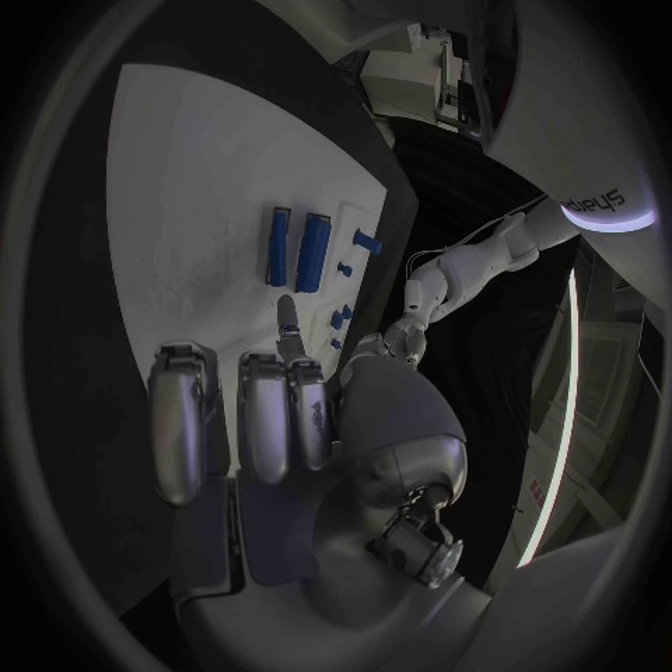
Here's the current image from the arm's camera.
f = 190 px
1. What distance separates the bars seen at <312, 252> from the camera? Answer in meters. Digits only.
0.176
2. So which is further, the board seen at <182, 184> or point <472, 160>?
point <472, 160>
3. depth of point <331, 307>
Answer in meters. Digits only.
0.314
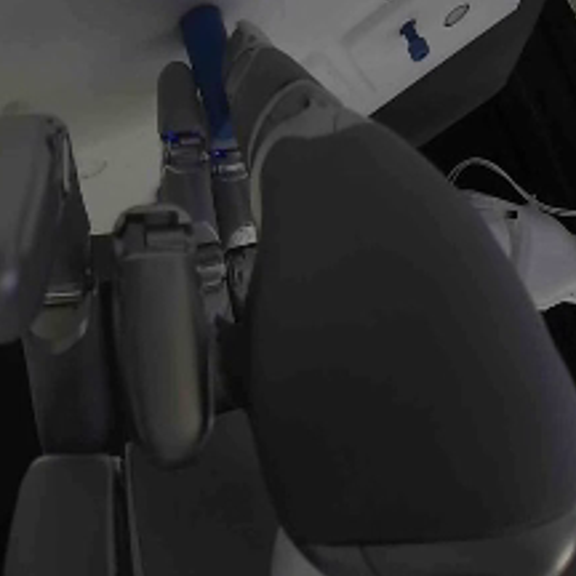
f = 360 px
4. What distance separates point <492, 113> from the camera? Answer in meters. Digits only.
1.156
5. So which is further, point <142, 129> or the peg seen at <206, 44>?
point <142, 129>
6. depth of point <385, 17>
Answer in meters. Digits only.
0.176
